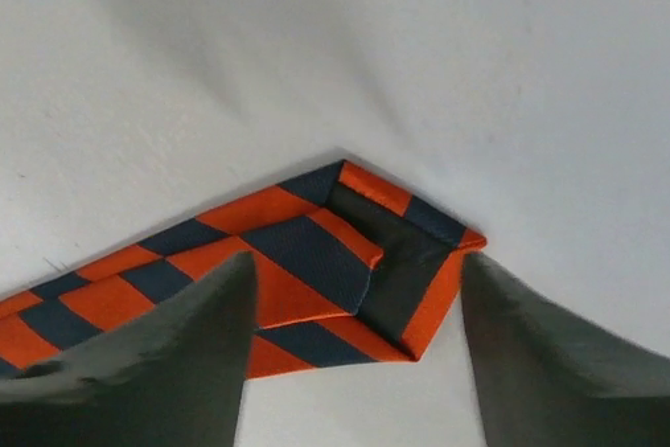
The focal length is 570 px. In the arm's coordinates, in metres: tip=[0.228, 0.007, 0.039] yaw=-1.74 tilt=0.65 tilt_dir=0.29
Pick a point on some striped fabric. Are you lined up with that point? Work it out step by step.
Striped fabric: pixel (356, 247)
Where the gripper would land if it went straight down: (384, 229)
Offset right in the image ≈ -0.008 m
Offset up in the image ≈ -0.005 m
Image right, in the arm's axes = (cos(yaw), sin(yaw)) = (cos(-1.74), sin(-1.74)) = (-0.168, -0.986)
Image up, in the arm's axes = (-sin(yaw), cos(yaw)) = (0.986, -0.168)
Move = offset right × image right + offset up × image up = -0.008 × (-0.168, -0.986) + (-0.005) × (0.986, -0.168) = (-0.004, 0.009) m
Goal = tip + move = (0.228, 0.007) + (-0.004, 0.009) = (0.224, 0.016) m
Distance to move = √((-0.004)² + 0.009²) = 0.010 m
Lined up (within 0.02 m)? 0.010 < 0.02, so yes
